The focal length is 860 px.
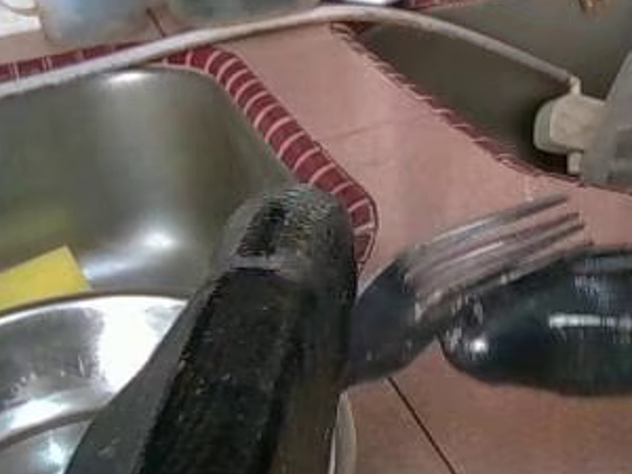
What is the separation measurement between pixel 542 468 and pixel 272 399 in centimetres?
17.5

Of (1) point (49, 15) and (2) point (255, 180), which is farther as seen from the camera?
(1) point (49, 15)

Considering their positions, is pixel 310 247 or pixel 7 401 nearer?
pixel 310 247

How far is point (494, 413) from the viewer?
241 mm

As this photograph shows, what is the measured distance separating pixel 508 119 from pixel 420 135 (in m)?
0.284

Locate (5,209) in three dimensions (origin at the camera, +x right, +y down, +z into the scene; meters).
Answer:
(-0.191, -0.019, 0.557)

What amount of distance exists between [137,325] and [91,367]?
1.8 cm

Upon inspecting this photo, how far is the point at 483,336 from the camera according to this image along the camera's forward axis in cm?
16.9

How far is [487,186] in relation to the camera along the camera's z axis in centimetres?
34.9

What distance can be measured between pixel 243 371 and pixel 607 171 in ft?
1.932

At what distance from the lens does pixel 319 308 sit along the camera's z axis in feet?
0.263

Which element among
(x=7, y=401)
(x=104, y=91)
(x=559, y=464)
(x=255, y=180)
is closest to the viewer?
(x=559, y=464)

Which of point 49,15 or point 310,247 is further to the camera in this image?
point 49,15

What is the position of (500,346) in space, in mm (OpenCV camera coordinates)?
(37, 22, 168)

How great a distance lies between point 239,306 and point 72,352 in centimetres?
20.9

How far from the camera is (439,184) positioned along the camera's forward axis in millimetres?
356

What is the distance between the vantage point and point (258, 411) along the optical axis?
0.215 ft

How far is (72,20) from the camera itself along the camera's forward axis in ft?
1.801

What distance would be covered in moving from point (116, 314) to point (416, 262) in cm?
12.7

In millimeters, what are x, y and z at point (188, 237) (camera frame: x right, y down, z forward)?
(-82, -1, 575)

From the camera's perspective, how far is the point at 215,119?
0.510 metres

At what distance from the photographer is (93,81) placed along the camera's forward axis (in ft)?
1.761

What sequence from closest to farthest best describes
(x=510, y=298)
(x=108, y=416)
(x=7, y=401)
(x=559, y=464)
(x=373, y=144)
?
(x=108, y=416) → (x=510, y=298) → (x=559, y=464) → (x=7, y=401) → (x=373, y=144)
